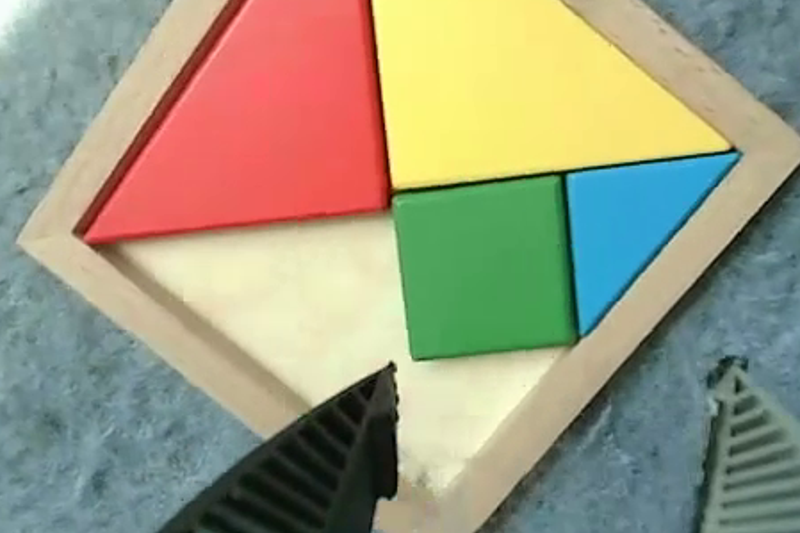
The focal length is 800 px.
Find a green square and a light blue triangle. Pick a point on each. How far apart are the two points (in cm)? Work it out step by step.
Green square: pixel (485, 268), depth: about 16.8 cm
Light blue triangle: pixel (628, 227), depth: about 16.4 cm
Gap across the image: about 3.0 cm
Depth gap = 16.8 - 16.4 = 0.4 cm
Straight-line distance = sqrt(gap across the image^2 + depth gap^2) = sqrt(3.0^2 + 0.4^2) = 3.0 cm
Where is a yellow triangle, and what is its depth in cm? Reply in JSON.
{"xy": [494, 59], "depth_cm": 16.0}
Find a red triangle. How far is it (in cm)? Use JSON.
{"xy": [271, 95], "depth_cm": 16.6}
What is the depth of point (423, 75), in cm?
16.2
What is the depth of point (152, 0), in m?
0.176
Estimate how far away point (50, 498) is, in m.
0.200
